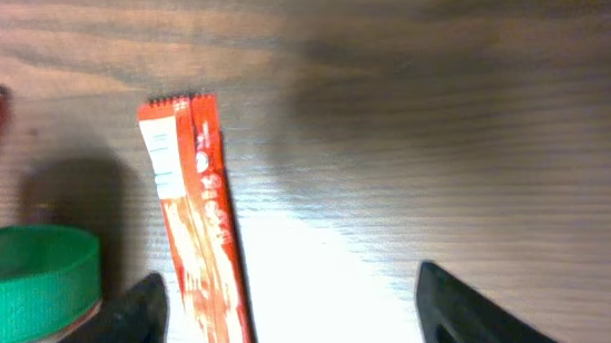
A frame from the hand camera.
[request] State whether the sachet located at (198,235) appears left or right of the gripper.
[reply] left
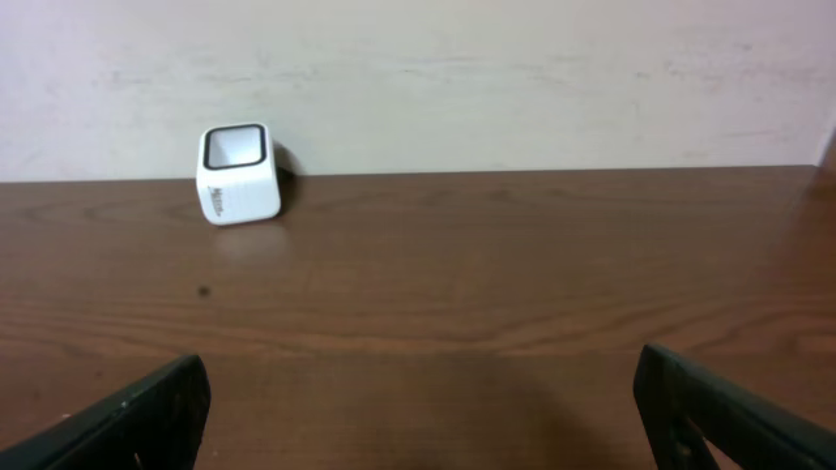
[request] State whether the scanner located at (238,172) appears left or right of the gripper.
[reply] left
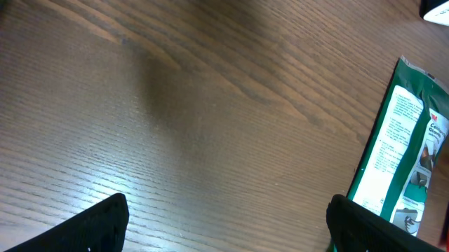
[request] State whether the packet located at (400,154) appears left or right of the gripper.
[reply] right
